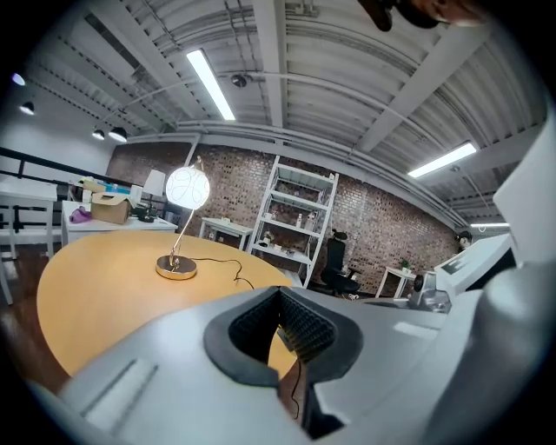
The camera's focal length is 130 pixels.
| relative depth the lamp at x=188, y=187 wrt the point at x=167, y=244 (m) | -0.27 |
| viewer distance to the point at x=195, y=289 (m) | 0.35 |
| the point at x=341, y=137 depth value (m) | 2.19 |
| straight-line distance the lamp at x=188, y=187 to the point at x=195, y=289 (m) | 0.31 |
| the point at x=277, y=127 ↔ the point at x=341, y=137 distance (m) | 1.29 |
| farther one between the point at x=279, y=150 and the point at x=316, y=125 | point at x=279, y=150 |
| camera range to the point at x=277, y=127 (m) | 2.02 |
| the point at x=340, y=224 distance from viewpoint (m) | 2.43 |
